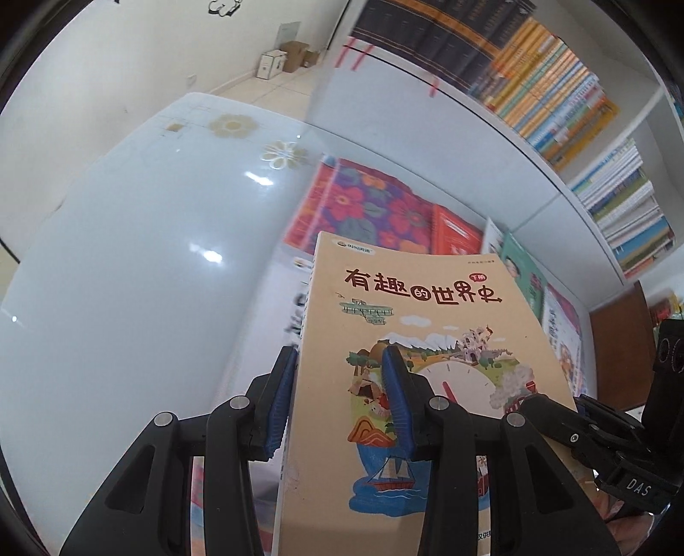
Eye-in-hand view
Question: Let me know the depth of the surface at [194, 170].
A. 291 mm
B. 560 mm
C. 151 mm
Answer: A

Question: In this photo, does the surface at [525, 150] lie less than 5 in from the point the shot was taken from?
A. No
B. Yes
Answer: A

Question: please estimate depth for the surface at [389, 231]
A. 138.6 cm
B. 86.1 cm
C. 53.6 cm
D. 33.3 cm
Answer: D

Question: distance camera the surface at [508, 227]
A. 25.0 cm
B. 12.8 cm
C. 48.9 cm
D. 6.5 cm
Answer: C

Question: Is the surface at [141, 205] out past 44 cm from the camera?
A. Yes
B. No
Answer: B

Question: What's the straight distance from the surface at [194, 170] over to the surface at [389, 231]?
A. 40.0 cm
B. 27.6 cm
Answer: B

